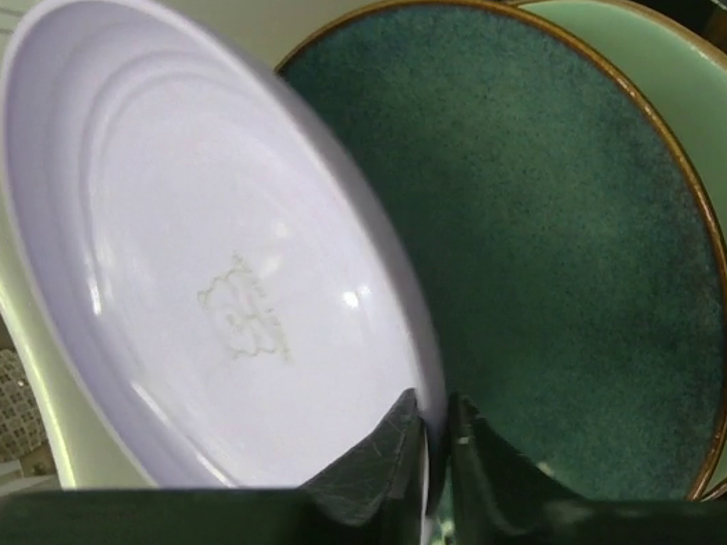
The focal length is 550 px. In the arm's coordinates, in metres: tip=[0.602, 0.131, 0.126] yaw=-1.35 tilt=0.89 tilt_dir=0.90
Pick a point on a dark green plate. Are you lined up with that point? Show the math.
Dark green plate: at (568, 269)
Going straight down, the gripper lands at: (522, 360)
Offset right in the picture ≈ 0.017 m
Offset up in the picture ≈ 0.033 m
Picture right, in the arm's axes = (cos(yaw), sin(yaw)) = (cos(-1.35), sin(-1.35)) = (0.219, -0.976)
Picture up, in the arm's axes = (-sin(yaw), cos(yaw)) = (0.976, 0.219)
Move = offset right · picture right + offset up · picture up = 0.017 · (0.219, -0.976) + 0.033 · (0.976, 0.219) = (0.036, -0.009) m
Goal = tip + move = (0.602, 0.131) + (0.036, -0.009) = (0.638, 0.122) m
Distance to move = √(0.036² + (-0.009)²) = 0.037 m
Lined up (within 0.02 m)? 0.037 ≥ 0.02, so no
